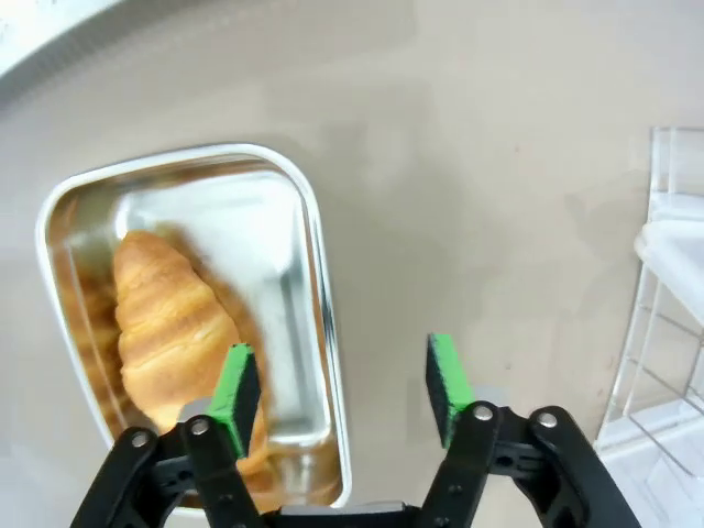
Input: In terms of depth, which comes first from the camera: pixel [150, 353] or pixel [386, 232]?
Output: Pixel [150, 353].
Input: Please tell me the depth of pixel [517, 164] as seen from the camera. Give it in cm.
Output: Approximately 19.1 cm.
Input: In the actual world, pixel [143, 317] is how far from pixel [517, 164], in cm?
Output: Approximately 20.1 cm.
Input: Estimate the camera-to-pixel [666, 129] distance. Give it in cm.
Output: Approximately 18.1 cm.
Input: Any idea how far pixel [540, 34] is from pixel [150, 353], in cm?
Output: Approximately 25.6 cm.
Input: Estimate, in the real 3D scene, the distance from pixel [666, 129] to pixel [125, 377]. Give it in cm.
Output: Approximately 34.1 cm.
